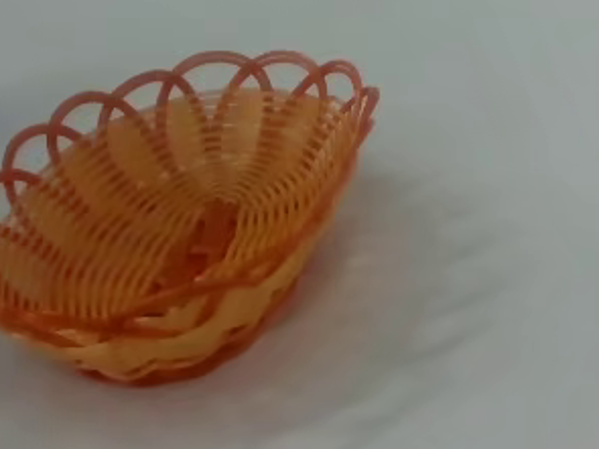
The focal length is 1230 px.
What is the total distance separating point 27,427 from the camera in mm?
347

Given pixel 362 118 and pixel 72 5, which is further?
pixel 72 5

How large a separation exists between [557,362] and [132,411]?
0.392ft

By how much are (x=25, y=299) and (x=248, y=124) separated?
0.117 metres

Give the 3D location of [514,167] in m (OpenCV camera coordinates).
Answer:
(0.077, -0.020, 0.450)

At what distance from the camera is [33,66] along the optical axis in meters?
0.611

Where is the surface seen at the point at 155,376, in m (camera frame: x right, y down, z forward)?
(-0.043, 0.045, 0.362)

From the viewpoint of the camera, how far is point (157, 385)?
35.8cm

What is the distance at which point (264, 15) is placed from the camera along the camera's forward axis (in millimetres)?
633

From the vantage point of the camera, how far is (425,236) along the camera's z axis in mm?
415

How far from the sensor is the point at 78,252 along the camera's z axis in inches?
15.72

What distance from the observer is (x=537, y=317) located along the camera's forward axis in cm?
36.5

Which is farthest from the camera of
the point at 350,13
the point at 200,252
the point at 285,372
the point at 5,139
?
the point at 350,13

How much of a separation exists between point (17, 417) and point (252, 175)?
0.131 m

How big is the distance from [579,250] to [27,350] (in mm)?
177

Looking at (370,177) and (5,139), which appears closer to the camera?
(370,177)

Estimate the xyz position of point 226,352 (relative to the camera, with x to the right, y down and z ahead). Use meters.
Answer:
(-0.022, 0.038, 0.365)

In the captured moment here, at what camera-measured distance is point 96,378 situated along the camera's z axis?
1.196 feet

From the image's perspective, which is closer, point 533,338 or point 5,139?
point 533,338

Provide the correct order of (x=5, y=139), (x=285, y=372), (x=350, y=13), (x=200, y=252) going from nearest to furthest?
(x=285, y=372) → (x=200, y=252) → (x=5, y=139) → (x=350, y=13)

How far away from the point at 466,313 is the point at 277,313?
0.189 feet

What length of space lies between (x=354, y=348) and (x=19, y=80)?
30.0 centimetres

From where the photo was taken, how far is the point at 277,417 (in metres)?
0.337
